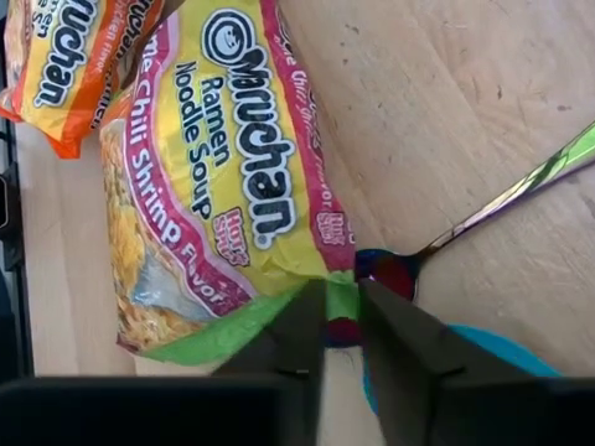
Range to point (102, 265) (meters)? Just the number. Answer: 0.224
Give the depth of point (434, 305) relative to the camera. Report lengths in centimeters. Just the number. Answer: 12.9
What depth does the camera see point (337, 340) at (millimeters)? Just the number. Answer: 127
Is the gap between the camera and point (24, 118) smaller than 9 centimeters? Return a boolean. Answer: False
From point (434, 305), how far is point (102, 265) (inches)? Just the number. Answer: 7.1
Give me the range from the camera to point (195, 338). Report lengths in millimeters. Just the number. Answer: 137
